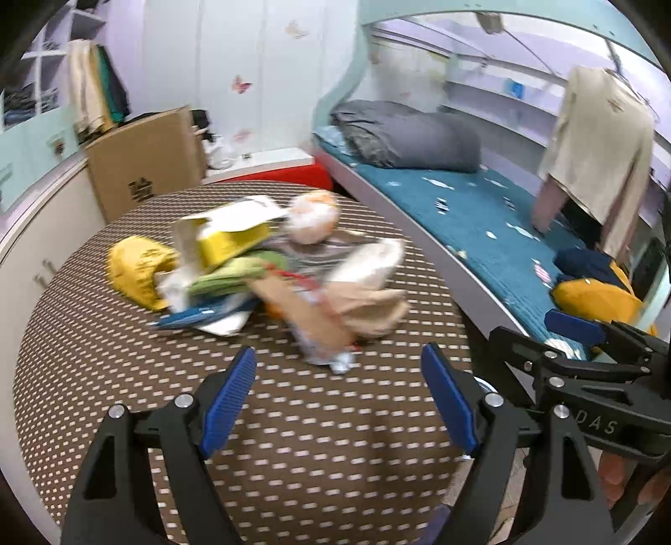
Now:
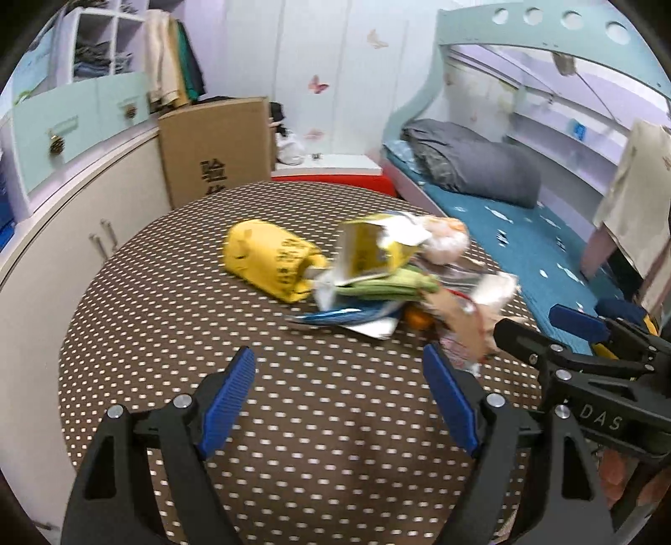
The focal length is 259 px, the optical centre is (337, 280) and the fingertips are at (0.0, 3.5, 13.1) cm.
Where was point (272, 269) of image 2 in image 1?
[134, 281]
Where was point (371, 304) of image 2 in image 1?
[217, 300]
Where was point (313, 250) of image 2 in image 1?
[170, 255]
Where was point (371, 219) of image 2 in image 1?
[204, 213]
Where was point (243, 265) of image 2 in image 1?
[122, 282]
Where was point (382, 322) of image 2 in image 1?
[232, 317]
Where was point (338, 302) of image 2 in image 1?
[192, 303]
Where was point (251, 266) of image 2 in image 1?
[127, 282]
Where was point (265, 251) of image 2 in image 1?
[130, 266]
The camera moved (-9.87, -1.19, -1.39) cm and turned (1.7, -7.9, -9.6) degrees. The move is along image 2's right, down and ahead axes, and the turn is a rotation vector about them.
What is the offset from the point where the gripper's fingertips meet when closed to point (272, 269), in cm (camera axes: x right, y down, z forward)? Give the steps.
Same point in image 1: (134, 281)
Lens distortion: too large to triangulate
Depth ≈ 22.2 cm
Right of the camera = (x - centre x) * depth / focal length = (272 - 337) * 22.2 / 259 = -5.6 cm
Down from the camera = (y - centre y) * depth / focal length = (269 - 280) * 22.2 / 259 = -0.9 cm
From the fingertips = (right, down, depth) - fingertips = (-5.6, -0.9, 22.2) - (0.0, 3.5, 13.1) = (-5.6, -4.4, 9.1) cm
Would closing now pinch that exact spot? no
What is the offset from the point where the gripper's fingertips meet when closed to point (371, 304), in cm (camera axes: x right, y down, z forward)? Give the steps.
Same point in image 1: (217, 300)
Lens distortion: too large to triangulate
Depth ≈ 21.3 cm
Right of the camera = (x - centre x) * depth / focal length = (371 - 337) * 21.3 / 259 = 2.8 cm
Down from the camera = (y - centre y) * depth / focal length = (304 - 280) * 21.3 / 259 = 2.0 cm
From the fingertips = (right, down, depth) - fingertips = (2.8, 2.0, 21.3) - (0.0, 3.5, 13.1) = (2.8, -1.5, 8.2) cm
Would closing now pinch that exact spot? no
